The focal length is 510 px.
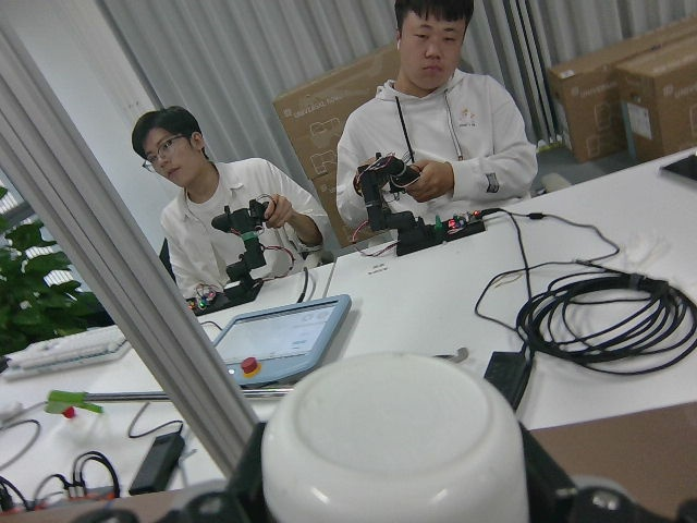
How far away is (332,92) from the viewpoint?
2777mm

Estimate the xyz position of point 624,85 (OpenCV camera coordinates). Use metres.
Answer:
(1.354, -0.871, 2.498)

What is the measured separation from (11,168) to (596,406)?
0.65m

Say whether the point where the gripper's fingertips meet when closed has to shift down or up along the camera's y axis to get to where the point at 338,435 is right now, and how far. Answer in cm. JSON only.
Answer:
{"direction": "up", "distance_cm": 1.9}

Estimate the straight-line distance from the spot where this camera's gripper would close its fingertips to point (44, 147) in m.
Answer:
0.37

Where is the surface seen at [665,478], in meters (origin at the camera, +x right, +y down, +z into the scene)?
(0.263, 0.182, 0.420)

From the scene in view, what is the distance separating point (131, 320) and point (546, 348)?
526 mm

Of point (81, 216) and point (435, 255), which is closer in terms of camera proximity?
point (81, 216)

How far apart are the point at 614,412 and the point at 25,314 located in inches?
113.02

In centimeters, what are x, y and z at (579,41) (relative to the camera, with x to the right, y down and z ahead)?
(133.4, -127.9, 294.2)

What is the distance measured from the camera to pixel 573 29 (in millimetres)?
2919

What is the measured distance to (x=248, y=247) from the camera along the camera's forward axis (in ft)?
3.90

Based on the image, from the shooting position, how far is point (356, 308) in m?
1.00

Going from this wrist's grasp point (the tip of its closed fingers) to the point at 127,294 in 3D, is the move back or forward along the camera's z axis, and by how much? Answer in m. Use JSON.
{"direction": "forward", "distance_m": 0.292}

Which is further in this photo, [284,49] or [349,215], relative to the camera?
[284,49]

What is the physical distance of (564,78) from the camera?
2669 mm

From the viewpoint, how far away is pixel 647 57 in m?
2.45

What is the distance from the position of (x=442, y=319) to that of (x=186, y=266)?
3.502ft

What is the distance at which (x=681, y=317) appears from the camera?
2.132 ft

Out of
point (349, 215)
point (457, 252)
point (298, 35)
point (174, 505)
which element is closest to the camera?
point (174, 505)

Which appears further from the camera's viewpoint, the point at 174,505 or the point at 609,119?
the point at 609,119

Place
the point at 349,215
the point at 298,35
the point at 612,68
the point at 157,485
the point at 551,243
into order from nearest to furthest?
the point at 157,485
the point at 551,243
the point at 349,215
the point at 612,68
the point at 298,35

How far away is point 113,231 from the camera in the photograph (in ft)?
1.40

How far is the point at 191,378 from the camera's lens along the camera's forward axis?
1.622 ft

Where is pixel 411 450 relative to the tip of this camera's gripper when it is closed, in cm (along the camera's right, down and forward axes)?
(0.1, -1.8, -5.5)

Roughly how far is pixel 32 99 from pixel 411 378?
387 mm

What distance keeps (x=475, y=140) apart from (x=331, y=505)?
1401 mm
